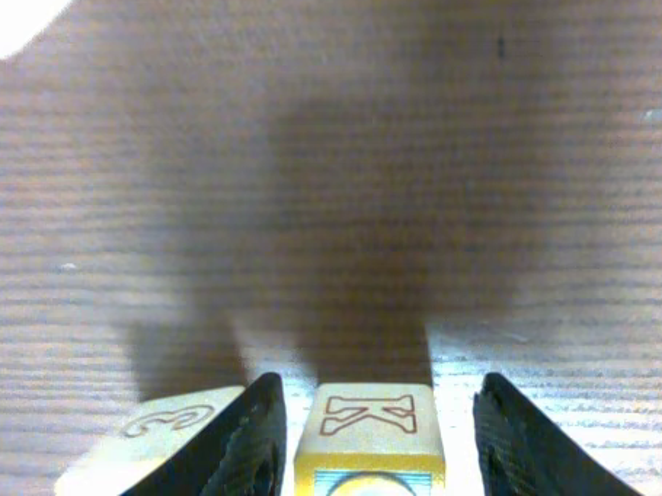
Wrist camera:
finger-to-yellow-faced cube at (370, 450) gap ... 1.0 cm
